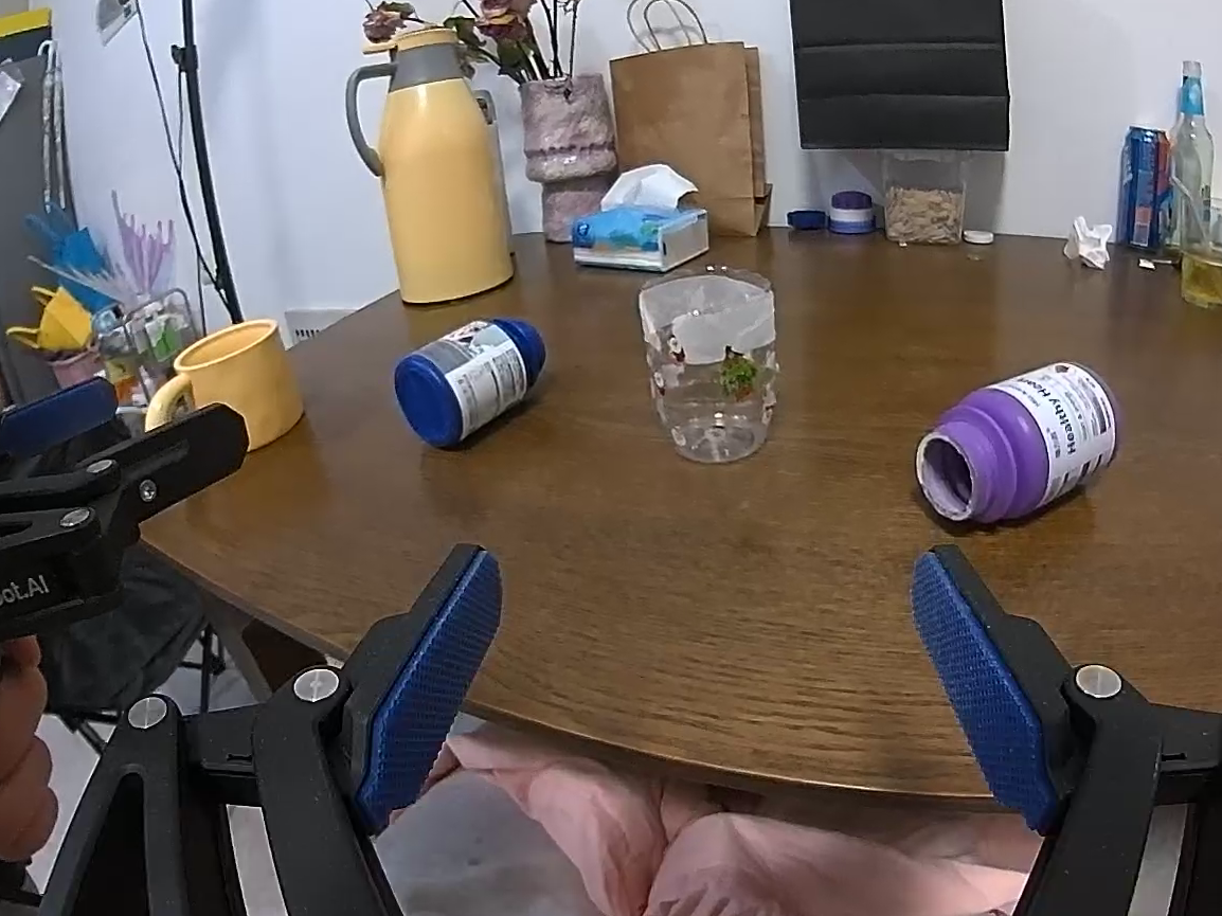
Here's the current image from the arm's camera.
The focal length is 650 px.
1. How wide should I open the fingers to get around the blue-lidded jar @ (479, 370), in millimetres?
60
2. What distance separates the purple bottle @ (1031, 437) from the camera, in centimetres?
25.4
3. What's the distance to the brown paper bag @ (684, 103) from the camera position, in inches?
32.1
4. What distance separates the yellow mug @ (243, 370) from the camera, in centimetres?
38.2
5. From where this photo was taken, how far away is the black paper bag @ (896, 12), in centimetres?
63.0
